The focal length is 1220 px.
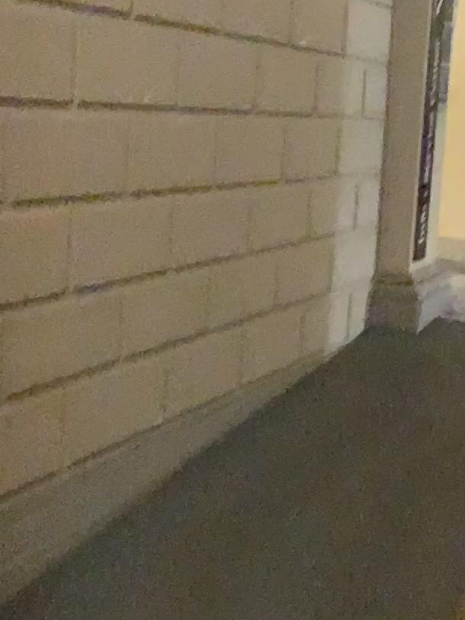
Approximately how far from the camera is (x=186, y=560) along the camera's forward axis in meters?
3.78

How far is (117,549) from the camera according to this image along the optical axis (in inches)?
152

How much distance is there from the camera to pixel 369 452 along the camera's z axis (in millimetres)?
4663

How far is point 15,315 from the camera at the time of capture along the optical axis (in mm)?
3459

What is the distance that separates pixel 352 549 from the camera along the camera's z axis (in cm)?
387

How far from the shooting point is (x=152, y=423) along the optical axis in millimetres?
4324

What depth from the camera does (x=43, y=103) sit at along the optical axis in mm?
3472

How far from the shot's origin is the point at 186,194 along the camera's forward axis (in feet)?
14.3

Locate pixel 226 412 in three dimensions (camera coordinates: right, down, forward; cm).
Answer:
(-2, 41, 491)

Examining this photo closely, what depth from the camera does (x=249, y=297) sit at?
5.00m
